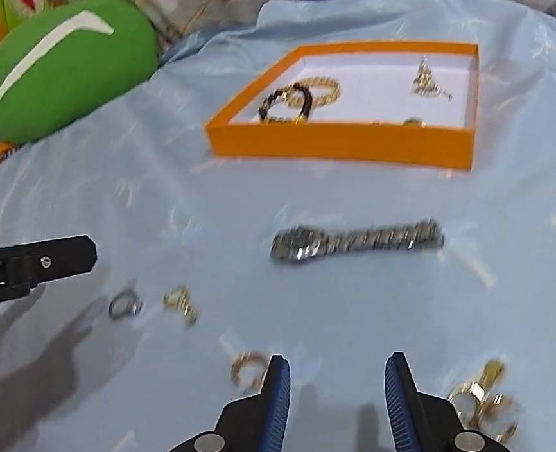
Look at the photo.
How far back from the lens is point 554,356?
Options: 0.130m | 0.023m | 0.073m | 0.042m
0.130m
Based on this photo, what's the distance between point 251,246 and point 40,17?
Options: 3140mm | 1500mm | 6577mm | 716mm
716mm
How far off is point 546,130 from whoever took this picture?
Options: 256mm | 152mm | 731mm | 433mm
256mm
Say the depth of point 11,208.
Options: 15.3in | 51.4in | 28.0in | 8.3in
15.3in
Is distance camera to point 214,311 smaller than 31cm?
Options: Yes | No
Yes
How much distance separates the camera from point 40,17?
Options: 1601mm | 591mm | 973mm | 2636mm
591mm
